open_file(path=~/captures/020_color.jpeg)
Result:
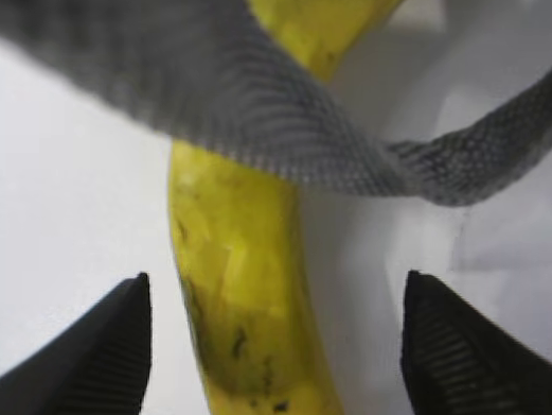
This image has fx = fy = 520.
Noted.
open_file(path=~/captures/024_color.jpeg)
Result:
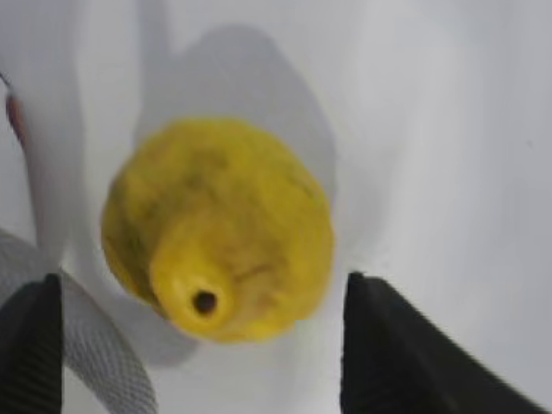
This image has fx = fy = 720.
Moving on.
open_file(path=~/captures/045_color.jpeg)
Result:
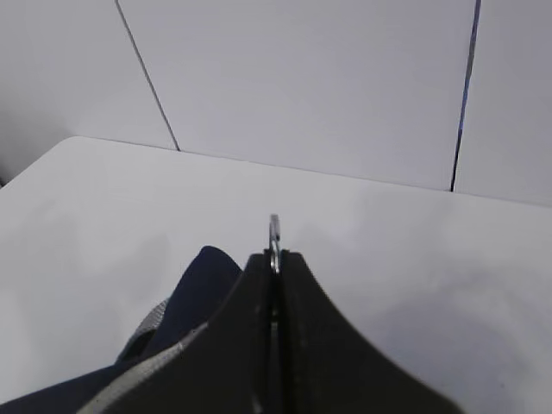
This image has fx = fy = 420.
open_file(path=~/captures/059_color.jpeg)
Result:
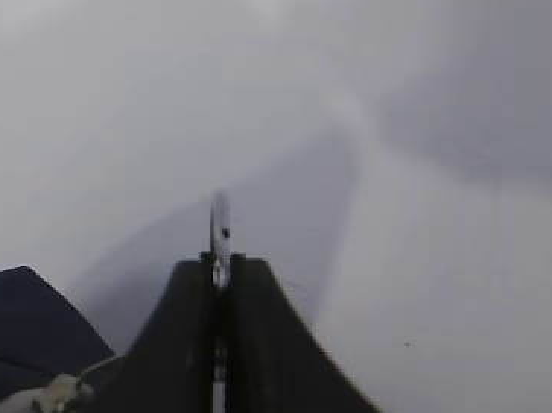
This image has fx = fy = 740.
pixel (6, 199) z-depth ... 0.33 m.
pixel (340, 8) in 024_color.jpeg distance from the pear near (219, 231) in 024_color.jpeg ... 0.11 m.
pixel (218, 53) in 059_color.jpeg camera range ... 0.30 m.
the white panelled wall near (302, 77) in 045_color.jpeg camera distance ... 0.48 m.
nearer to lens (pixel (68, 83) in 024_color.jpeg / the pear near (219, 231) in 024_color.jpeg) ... The pear near (219, 231) in 024_color.jpeg.
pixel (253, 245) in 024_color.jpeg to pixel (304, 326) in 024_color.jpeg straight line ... 0.07 m.
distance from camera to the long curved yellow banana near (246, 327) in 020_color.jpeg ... 0.12 m.
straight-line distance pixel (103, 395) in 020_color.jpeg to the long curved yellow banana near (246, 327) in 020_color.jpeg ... 0.04 m.
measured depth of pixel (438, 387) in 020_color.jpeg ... 0.10 m.
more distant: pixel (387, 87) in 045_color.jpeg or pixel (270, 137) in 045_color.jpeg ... Pixel (270, 137) in 045_color.jpeg.
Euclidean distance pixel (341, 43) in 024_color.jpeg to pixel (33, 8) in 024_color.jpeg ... 0.12 m.
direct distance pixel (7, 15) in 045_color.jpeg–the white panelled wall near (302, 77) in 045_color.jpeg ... 0.45 m.
